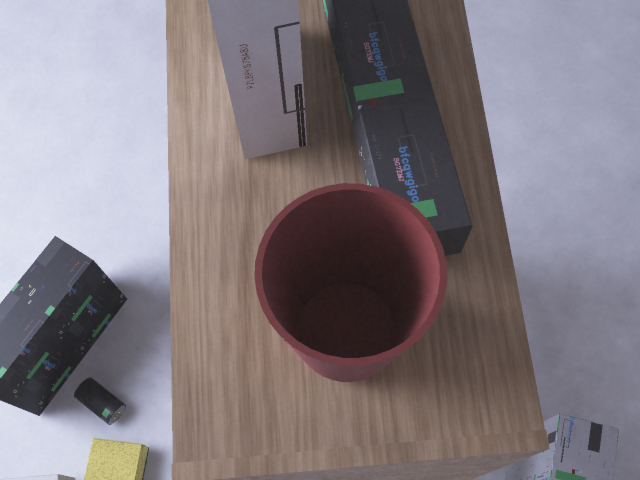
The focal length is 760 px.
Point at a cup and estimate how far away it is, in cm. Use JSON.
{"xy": [350, 278], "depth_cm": 39.7}
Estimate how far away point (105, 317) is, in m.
1.035
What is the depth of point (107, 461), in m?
0.955
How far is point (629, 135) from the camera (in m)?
1.152
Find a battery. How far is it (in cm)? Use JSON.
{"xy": [99, 400], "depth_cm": 98.6}
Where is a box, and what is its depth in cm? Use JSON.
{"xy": [52, 324], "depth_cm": 90.9}
